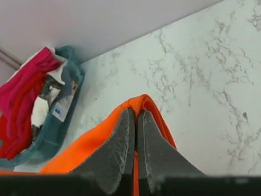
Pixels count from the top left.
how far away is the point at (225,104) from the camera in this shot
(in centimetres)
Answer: 55.7
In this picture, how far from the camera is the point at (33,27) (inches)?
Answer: 35.8
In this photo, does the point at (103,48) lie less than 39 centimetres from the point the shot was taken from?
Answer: no
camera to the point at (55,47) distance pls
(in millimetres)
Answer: 974
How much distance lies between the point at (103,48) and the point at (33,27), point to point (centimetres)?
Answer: 20.9
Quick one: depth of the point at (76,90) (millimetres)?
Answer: 902
